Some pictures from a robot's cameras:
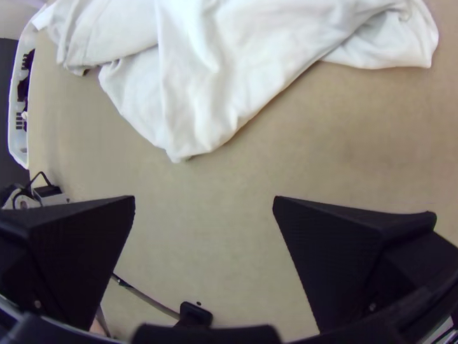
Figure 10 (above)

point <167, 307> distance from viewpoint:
0.27 metres
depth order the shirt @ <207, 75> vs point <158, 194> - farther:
Point <158, 194>
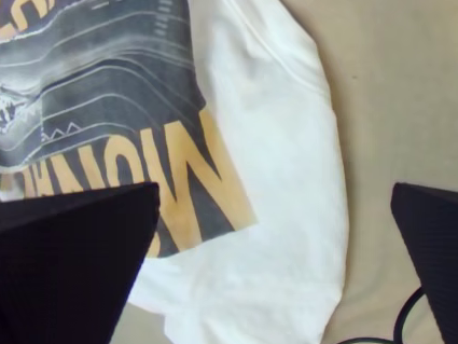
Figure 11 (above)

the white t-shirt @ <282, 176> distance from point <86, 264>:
0.20 metres
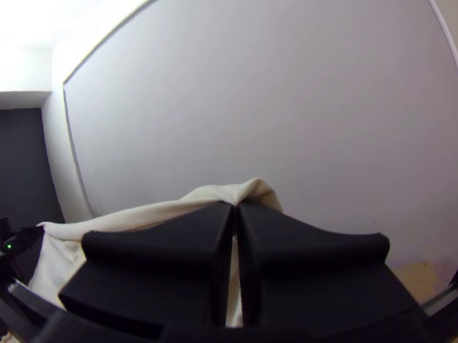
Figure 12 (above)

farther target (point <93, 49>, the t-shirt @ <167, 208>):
Point <93, 49>
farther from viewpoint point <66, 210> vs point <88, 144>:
Point <66, 210>
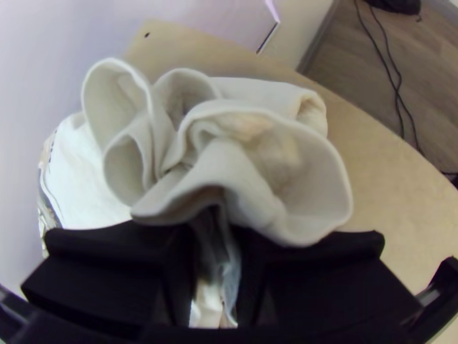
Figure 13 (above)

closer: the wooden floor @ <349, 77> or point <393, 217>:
Point <393, 217>
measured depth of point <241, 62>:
0.14 metres
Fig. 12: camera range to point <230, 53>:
0.61 metres
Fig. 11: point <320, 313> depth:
0.29 metres
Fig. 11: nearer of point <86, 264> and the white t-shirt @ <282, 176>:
Point <86, 264>
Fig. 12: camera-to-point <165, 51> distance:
0.69 metres
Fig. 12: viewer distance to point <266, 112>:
0.63 metres
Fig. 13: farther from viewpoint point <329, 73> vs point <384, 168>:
Point <329, 73>
